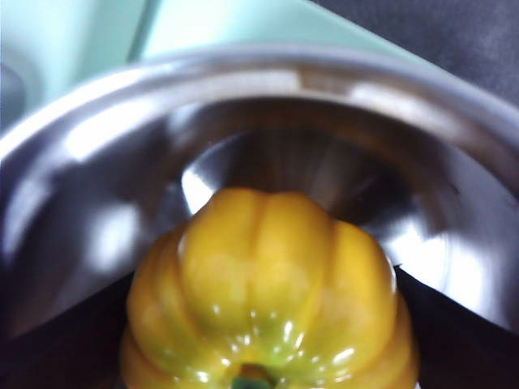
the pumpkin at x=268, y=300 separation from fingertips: 0.051 metres
